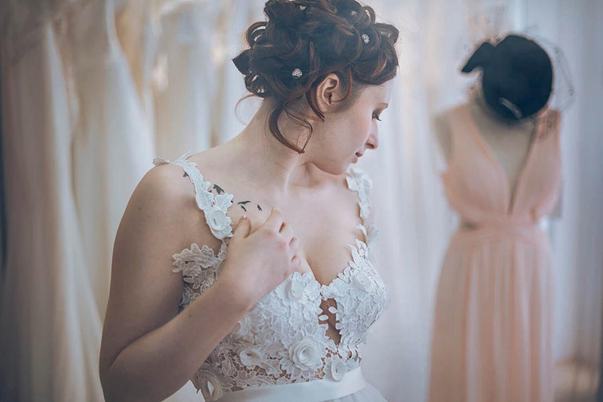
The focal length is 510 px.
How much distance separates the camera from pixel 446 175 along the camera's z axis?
1499 millimetres

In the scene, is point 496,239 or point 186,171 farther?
point 496,239

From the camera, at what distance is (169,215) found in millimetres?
630

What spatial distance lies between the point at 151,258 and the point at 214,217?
0.31 feet

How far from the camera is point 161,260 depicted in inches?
24.6

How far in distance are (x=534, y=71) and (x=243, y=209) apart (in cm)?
98

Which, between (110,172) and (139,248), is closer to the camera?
(139,248)

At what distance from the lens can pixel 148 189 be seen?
0.63 meters

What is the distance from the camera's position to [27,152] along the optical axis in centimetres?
80

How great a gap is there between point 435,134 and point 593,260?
629 mm

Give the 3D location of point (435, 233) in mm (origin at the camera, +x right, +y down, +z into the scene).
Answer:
(438, 106, 1656)

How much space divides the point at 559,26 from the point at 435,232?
0.73 metres

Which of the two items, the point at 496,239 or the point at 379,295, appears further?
the point at 496,239

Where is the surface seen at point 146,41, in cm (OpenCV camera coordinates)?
(-30, -31, 98)

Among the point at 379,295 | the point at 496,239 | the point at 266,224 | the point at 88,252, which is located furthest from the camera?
the point at 496,239

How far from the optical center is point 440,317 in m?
1.46

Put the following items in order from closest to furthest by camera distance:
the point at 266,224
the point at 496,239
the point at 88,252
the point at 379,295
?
the point at 266,224
the point at 379,295
the point at 88,252
the point at 496,239

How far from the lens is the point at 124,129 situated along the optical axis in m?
0.93

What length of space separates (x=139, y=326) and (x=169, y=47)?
25.3 inches

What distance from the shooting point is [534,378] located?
1.39m

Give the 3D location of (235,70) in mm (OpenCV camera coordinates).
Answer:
(-142, -281, 1086)

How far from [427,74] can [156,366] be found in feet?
4.28

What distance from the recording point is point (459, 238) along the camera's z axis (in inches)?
58.4
